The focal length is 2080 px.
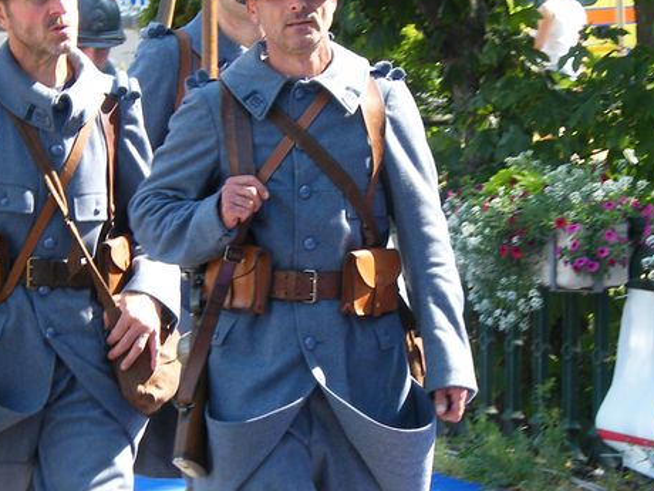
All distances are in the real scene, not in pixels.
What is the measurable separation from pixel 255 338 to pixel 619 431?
306cm

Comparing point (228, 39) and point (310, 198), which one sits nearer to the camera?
point (310, 198)

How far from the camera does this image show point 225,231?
4609mm

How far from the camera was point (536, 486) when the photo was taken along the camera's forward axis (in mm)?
7651

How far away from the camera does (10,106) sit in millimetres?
5032

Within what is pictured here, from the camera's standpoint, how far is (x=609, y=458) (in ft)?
25.1

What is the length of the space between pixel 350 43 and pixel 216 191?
5058mm

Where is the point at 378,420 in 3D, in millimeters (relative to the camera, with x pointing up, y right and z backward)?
(-398, 118, -4731)

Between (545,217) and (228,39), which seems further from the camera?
(545,217)

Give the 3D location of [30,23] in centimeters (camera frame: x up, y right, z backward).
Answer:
(53, -71, -502)

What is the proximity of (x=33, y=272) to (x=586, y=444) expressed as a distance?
3.35 m

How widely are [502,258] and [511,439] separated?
28.1 inches

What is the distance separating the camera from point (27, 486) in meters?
5.14

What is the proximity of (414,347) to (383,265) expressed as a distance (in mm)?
216

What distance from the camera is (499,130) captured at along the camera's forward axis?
28.7 feet

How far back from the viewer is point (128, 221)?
5.10 metres

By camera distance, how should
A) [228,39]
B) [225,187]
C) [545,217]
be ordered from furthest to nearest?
[545,217] > [228,39] > [225,187]

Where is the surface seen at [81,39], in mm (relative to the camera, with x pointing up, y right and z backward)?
(652, -776, -6582)

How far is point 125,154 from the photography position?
525 cm

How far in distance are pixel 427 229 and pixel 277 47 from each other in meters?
0.54

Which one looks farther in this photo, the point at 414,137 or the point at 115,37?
the point at 115,37

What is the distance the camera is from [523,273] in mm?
7972

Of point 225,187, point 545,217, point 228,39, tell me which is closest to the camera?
point 225,187
